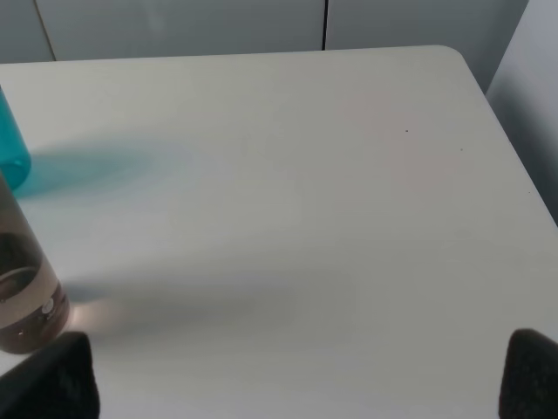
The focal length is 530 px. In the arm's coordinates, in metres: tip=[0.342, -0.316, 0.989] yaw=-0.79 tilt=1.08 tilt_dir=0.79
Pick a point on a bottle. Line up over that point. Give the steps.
Bottle: pixel (33, 300)
Going straight down, the gripper lands: below the picture
Gap right in the picture ≈ -0.163 m
Gap up in the picture ≈ 0.129 m
Picture right, in the arm's axes = (cos(yaw), sin(yaw)) = (cos(-0.79), sin(-0.79)) = (0.704, -0.710)
Picture up, in the arm's axes = (-sin(yaw), cos(yaw)) = (0.710, 0.704)
Move = gap right · picture right + gap up · picture up = -0.163 · (0.704, -0.710) + 0.129 · (0.710, 0.704) = (-0.023, 0.207) m
Target = tip + move = (0.342, -0.316) + (-0.023, 0.207) = (0.319, -0.109) m
Length of the move = √((-0.023)² + 0.207²) = 0.208 m
Already lined up (within 0.02 m)? 0.208 ≥ 0.02, so no
